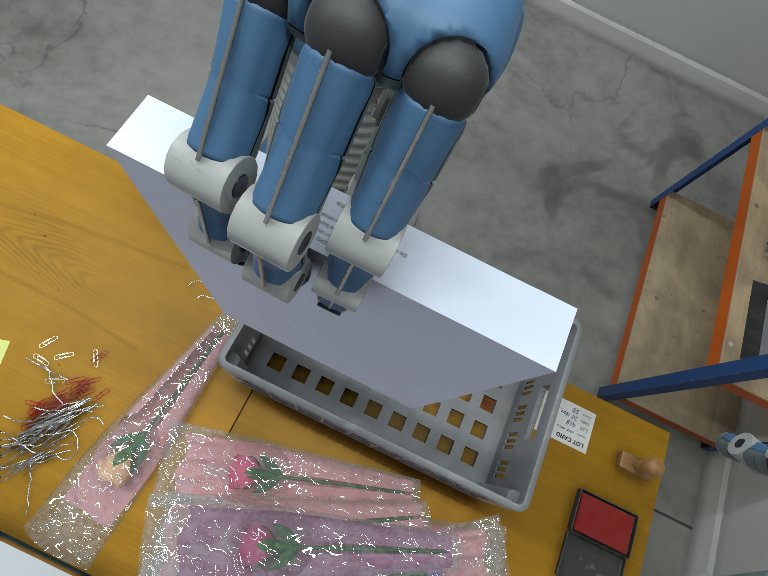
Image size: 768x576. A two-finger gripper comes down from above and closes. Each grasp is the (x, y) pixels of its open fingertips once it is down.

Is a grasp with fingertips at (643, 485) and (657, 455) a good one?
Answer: Yes

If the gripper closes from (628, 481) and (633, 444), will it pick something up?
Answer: No

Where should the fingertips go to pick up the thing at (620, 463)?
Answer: [[639, 443], [648, 489]]

